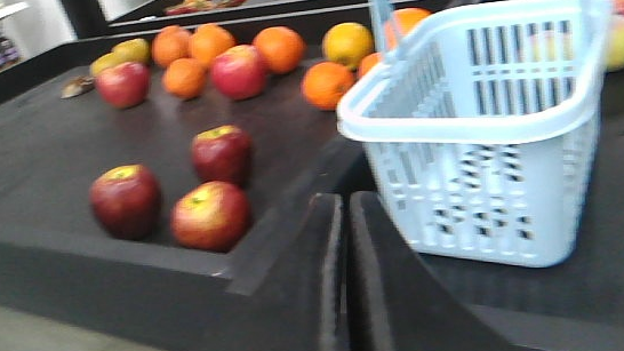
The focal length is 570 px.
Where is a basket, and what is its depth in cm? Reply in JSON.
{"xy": [505, 84], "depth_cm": 66.5}
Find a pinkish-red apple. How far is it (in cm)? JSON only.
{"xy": [221, 149], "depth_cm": 68.0}
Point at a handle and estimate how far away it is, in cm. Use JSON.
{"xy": [381, 8], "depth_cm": 53.2}
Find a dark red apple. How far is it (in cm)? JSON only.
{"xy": [127, 192], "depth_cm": 64.0}
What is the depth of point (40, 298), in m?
0.625
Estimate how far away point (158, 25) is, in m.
1.547
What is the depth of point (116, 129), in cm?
104.4
